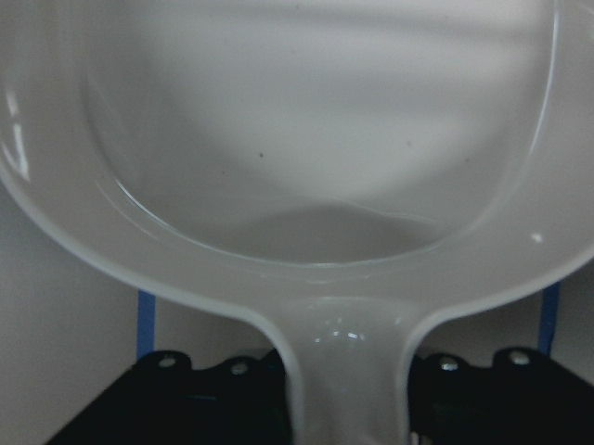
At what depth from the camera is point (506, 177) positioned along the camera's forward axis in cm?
18.4

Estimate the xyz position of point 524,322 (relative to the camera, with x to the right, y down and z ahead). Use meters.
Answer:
(0.118, 0.054, 0.233)

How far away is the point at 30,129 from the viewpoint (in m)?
0.153

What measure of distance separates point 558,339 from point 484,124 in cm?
13.6

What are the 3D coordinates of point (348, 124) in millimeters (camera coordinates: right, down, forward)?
(19, -41, 184)

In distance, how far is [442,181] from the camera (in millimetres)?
186

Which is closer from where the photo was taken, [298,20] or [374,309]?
[374,309]

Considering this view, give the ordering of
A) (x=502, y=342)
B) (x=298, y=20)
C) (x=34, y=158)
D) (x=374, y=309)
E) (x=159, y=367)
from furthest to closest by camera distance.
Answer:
1. (x=502, y=342)
2. (x=298, y=20)
3. (x=34, y=158)
4. (x=374, y=309)
5. (x=159, y=367)

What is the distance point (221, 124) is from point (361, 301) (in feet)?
0.324

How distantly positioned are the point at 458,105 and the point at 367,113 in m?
0.040

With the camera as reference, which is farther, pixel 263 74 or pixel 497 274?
pixel 263 74

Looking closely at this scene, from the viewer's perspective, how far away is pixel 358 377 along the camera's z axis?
0.113 meters

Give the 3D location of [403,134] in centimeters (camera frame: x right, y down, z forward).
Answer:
(4.2, -3.7, 18.6)

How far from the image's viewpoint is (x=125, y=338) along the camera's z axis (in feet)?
0.812

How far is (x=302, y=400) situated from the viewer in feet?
0.354

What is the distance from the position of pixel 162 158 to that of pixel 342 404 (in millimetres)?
123

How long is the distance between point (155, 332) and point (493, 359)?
0.185 meters

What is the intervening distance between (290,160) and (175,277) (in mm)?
71

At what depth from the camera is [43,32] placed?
16.0 cm

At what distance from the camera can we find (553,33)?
18.4 centimetres

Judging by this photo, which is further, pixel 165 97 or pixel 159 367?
pixel 165 97

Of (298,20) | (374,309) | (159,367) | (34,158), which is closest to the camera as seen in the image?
(159,367)

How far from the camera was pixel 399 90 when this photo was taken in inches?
7.23
